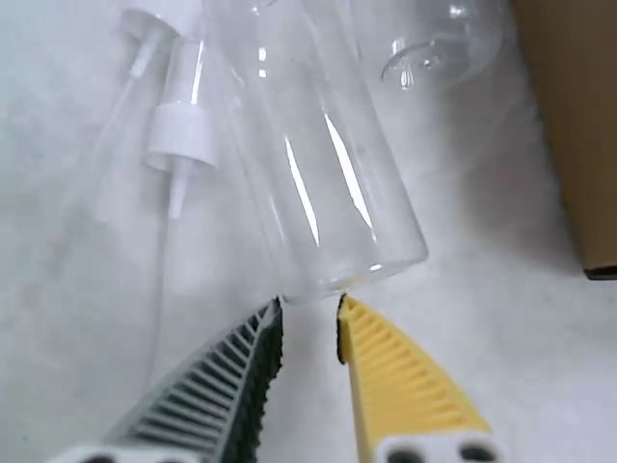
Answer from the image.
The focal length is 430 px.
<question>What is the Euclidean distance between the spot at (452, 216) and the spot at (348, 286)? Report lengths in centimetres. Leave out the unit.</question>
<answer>4.5</answer>
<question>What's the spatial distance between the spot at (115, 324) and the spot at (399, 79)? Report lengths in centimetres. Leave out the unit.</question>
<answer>13.3</answer>
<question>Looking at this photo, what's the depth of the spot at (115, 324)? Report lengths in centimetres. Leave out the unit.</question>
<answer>14.8</answer>
